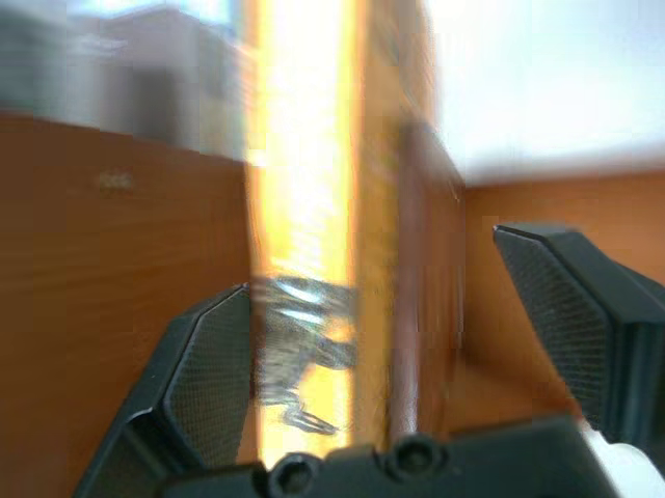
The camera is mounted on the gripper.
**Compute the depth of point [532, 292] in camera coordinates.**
8.9 cm or so.

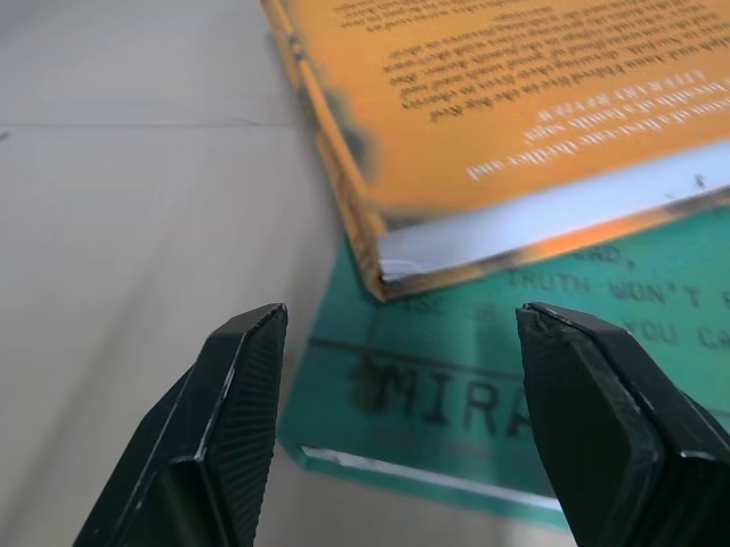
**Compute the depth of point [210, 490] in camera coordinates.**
6.0 cm or so.

